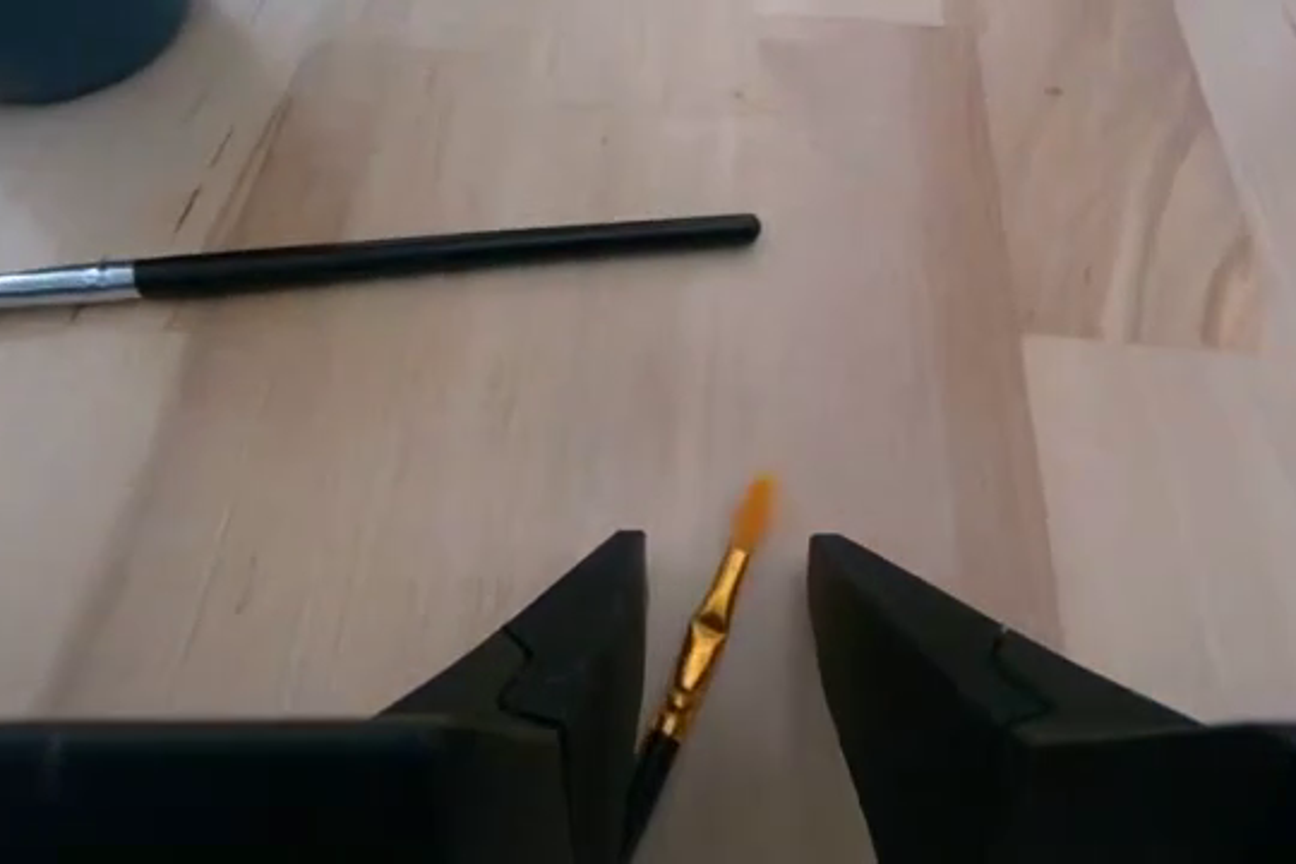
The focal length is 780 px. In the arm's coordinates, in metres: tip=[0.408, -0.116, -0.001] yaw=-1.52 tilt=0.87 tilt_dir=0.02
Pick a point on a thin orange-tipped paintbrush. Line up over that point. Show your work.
Thin orange-tipped paintbrush: at (709, 618)
Spot straight below the gripper: (727, 583)
Offset right in the image: about -0.003 m
Offset up in the image: about -0.005 m
Image right, in the arm's axes = (cos(yaw), sin(yaw)) = (cos(-1.52), sin(-1.52)) = (0.051, -0.999)
Image up, in the arm's axes = (-sin(yaw), cos(yaw)) = (0.999, 0.051)
Move = offset right * image right + offset up * image up = -0.003 * (0.051, -0.999) + (-0.005) * (0.999, 0.051) = (-0.005, 0.003) m
Target = tip + move = (0.408, -0.116) + (-0.005, 0.003) = (0.403, -0.113) m
Distance to move = sqrt((-0.005)^2 + 0.003^2) = 0.006 m
Lined up to begin with (within 0.02 m)? 0.006 < 0.02, so yes
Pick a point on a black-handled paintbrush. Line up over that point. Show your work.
Black-handled paintbrush: at (438, 248)
Spot straight below the gripper: (727, 583)
Offset right in the image: about -0.049 m
Offset up in the image: about 0.059 m
Image right, in the arm's axes = (cos(yaw), sin(yaw)) = (cos(-1.52), sin(-1.52)) = (0.051, -0.999)
Image up, in the arm's axes = (-sin(yaw), cos(yaw)) = (0.999, 0.051)
Move = offset right * image right + offset up * image up = -0.049 * (0.051, -0.999) + 0.059 * (0.999, 0.051) = (0.056, 0.052) m
Target = tip + move = (0.408, -0.116) + (0.056, 0.052) = (0.464, -0.064) m
Distance to move = sqrt(0.056^2 + 0.052^2) = 0.076 m
Lined up to begin with (within 0.02 m)? 0.076 >= 0.02, so no
